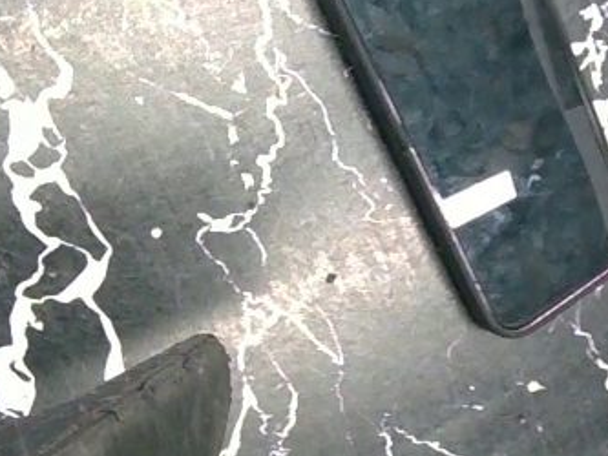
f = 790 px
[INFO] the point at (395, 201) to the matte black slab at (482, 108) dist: 1.7 in
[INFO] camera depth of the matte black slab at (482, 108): 10.5 in
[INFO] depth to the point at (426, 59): 10.2 in
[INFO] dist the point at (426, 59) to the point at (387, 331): 3.7 in
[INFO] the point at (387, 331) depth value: 10.9 in
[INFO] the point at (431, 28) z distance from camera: 10.1 in
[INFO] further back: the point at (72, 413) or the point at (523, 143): the point at (523, 143)
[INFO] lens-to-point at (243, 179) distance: 10.1 in
